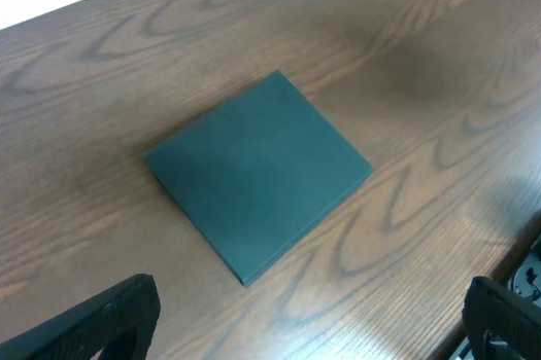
Would you say the point near [257, 170] is less than 200 mm from the gripper's fingertips?

no

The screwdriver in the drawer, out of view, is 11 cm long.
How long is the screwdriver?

11 cm

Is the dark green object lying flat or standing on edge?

lying flat

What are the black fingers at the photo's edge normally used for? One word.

gripping

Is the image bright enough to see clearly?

yes, it's well lit

